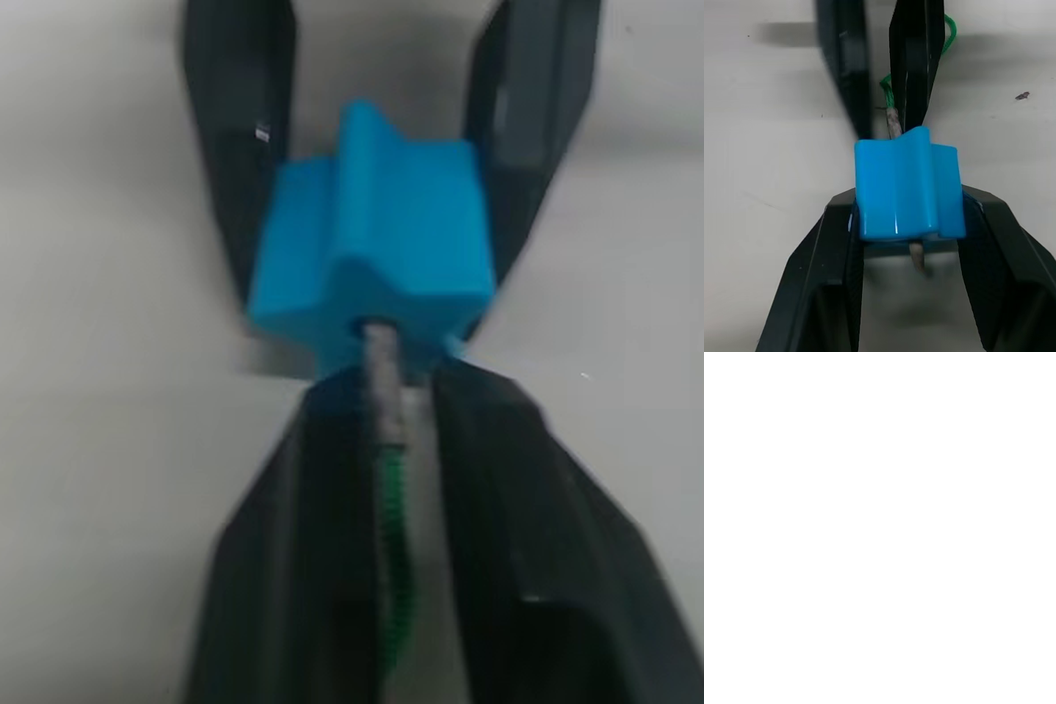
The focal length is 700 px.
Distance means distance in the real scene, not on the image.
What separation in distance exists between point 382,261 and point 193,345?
0.120ft

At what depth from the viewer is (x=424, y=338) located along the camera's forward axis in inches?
3.71

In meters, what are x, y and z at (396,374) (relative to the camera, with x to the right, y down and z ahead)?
(0.006, 0.003, 0.091)

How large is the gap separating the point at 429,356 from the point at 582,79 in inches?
1.78

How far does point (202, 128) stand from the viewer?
100 mm

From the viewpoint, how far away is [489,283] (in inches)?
3.53

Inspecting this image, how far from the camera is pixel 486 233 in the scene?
95 mm

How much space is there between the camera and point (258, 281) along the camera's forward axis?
0.096 meters

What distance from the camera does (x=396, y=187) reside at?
0.317ft

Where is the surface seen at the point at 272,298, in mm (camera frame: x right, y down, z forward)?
(-11, -7, 94)

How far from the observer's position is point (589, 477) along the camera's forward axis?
0.074 metres

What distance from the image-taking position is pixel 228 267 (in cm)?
11.4

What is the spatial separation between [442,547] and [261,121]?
0.063 meters

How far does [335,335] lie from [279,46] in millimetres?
47

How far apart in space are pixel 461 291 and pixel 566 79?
0.119 ft

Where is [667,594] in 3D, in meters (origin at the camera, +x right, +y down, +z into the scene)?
(0.028, 0.022, 0.064)

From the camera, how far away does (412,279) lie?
88mm

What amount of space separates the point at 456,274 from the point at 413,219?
10 mm
